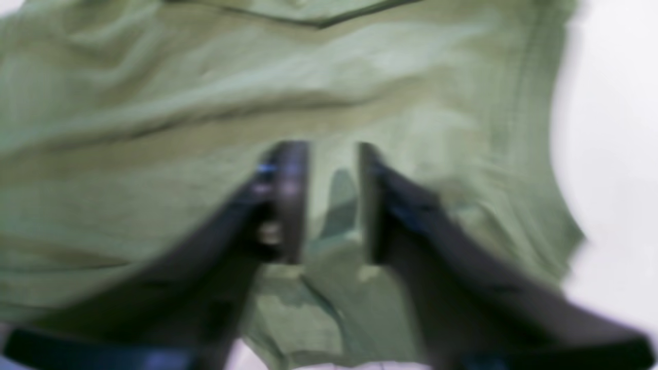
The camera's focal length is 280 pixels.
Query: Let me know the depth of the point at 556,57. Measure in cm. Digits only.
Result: 17.1
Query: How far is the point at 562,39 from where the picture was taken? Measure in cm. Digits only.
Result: 16.9
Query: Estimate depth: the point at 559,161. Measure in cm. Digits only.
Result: 17.9
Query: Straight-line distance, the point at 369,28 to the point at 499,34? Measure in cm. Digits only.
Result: 8.2
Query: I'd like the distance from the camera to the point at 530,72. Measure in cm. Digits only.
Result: 17.6
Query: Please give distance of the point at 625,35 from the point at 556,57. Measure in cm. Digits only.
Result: 3.9
